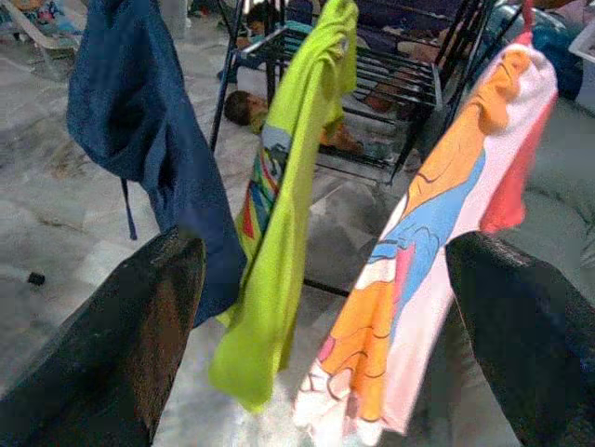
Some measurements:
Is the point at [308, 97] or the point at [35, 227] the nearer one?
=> The point at [308, 97]
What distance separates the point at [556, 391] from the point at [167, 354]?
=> 2.8 inches
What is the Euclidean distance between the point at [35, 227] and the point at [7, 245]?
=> 3.4 inches
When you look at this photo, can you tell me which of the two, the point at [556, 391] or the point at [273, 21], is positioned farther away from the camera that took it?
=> The point at [273, 21]
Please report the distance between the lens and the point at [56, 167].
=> 50.8 inches
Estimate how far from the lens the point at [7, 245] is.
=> 39.3 inches
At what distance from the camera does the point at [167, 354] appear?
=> 3.0 inches
